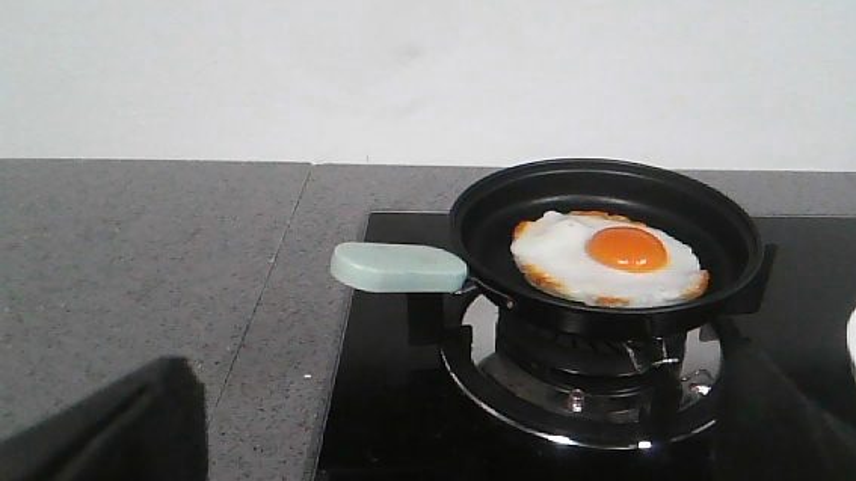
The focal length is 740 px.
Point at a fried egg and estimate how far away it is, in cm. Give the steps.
Position in the image: (589, 257)
Edges: (512, 243), (708, 279)
Apparent span = sqrt((708 - 512)^2 + (279 - 243)^2) = 199 px
True span ≈ 10.6 cm
Distance from the camera = focal length * true span / apparent span = 740 * 10.6 / 199 = 39.4 cm
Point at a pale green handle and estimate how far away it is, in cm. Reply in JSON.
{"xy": [367, 266], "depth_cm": 26.3}
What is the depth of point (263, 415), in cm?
39.4
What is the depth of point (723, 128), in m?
0.673
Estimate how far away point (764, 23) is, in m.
0.623
